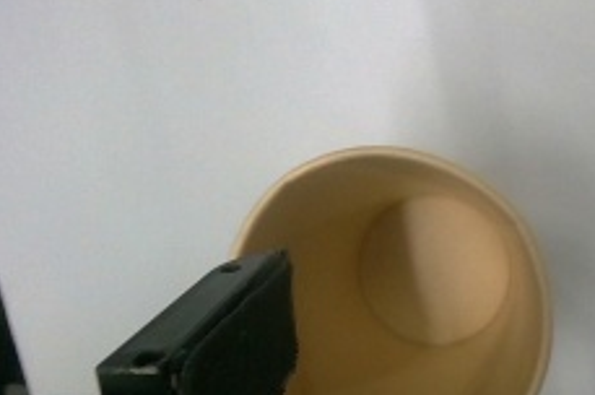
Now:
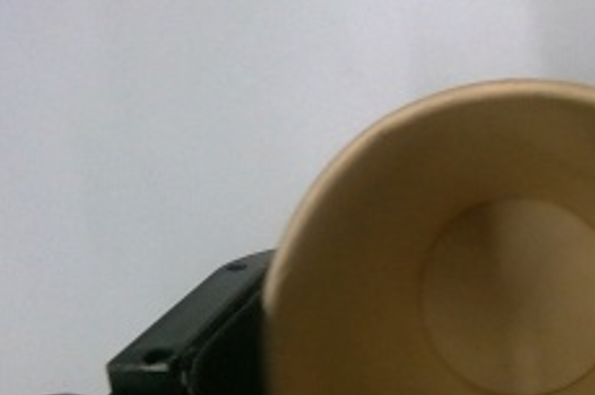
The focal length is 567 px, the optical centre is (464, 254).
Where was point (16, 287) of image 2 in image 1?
[49, 284]
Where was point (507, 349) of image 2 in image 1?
[426, 311]
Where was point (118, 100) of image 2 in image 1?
[114, 134]
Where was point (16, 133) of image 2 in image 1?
[37, 164]
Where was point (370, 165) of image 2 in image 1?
[283, 201]
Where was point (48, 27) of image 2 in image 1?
[53, 78]
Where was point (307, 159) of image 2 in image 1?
[265, 173]
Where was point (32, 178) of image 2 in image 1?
[52, 198]
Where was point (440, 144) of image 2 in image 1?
[332, 181]
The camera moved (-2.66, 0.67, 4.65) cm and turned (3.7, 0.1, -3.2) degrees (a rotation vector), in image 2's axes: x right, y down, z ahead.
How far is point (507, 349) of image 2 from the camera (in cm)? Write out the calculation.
Match in image 1: (426, 311)
Lens distortion: small
Corrected for the turn = (426, 311) rotated by (-3.7, -0.1, 3.2) degrees = (420, 346)
Shift in x = 420 - 507 = -87 px
Pixels from centre = 420 - 464 = -44 px
Depth = (focal length · move right - pixels from centre · move ahead) / shift = (567 · (-2.66) - (-44) · 4.65) / (-87) = (-1508.22 - (-204.6)) / (-87) = -1303.62 / (-87) = 15.0 cm
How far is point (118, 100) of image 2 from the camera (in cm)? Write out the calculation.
Match in image 1: (114, 134)
Lens distortion: small
Corrected for the turn = (114, 134) rotated by (-3.7, -0.1, 3.2) degrees = (123, 153)
Shift in y = 153 - 100 = 53 px
Pixels from centre = 153 - 254 = -101 px
Depth = (focal length · move down - pixels from centre · move ahead) / shift = (567 · 0.67 - (-101) · 4.65) / 53 = (379.89 - (-469.65)) / 53 = 849.54 / 53 = 16.0 cm
